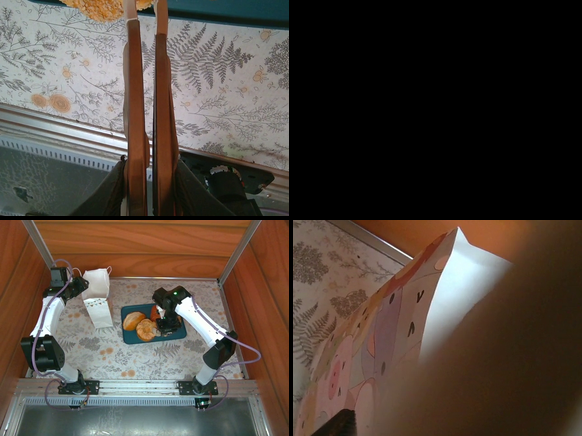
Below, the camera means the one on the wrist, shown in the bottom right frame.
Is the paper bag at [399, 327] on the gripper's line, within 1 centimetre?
No
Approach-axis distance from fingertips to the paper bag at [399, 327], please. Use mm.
37 millimetres
